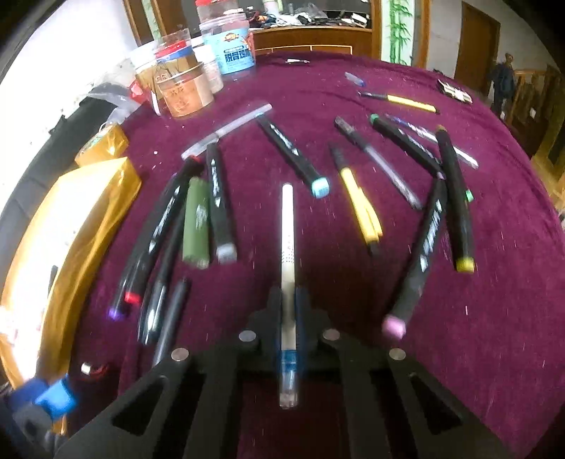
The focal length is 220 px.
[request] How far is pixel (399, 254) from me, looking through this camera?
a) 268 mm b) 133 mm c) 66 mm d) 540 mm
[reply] b
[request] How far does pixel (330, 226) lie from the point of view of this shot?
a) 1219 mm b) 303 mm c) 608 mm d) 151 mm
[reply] d
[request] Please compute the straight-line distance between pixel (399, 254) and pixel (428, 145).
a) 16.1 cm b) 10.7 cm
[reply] a
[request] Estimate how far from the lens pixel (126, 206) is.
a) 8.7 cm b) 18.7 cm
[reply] b
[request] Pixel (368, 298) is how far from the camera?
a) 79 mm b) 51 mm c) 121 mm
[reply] c
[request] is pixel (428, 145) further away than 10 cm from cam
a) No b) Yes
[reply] b
